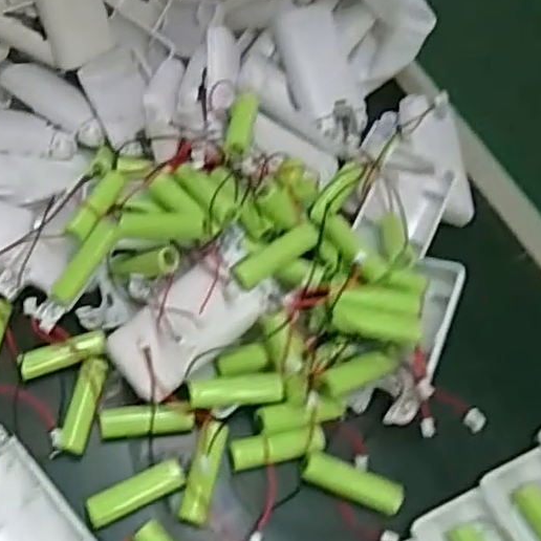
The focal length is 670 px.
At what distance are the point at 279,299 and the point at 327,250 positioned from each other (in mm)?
57

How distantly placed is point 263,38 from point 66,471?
0.315m

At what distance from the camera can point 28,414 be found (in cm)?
34.4

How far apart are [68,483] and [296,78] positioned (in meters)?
0.307

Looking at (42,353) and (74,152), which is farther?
(74,152)

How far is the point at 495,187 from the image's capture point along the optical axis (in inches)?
19.49

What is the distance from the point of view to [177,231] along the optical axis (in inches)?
14.24

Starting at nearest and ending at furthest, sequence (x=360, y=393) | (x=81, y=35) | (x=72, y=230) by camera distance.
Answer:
(x=72, y=230) < (x=360, y=393) < (x=81, y=35)

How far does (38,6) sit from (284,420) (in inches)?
12.13

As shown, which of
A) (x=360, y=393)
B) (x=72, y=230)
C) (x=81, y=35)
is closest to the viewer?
(x=72, y=230)

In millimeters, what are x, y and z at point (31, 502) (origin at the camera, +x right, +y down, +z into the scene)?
(-122, 117, 334)

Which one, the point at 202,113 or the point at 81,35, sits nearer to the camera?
the point at 202,113

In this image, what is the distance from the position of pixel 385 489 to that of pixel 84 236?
202 mm

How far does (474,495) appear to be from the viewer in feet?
1.217

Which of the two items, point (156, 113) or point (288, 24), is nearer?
point (156, 113)

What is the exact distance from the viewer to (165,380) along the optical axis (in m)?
0.353

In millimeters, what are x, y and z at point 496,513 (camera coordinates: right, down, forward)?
(109, 119, 375)

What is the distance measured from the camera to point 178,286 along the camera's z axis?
0.360 metres

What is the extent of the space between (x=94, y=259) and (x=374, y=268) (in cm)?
15.5

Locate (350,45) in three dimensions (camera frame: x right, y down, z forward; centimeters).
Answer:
(5.5, -16.1, 48.0)

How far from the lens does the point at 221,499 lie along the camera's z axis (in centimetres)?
36.1

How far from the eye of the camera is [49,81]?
0.449 m

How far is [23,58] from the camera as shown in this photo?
446 mm
